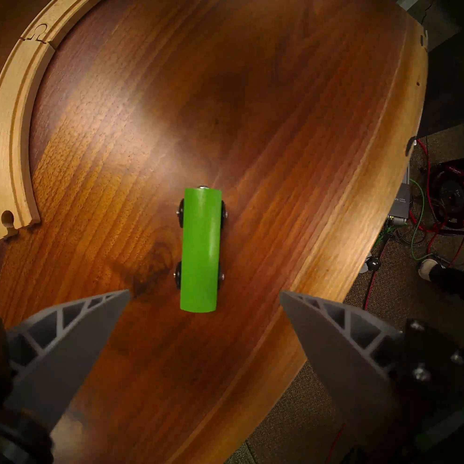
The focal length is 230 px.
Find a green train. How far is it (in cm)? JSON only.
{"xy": [201, 211], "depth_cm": 12.5}
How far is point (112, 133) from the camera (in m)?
0.157
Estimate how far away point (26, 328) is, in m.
0.065
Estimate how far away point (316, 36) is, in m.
0.155
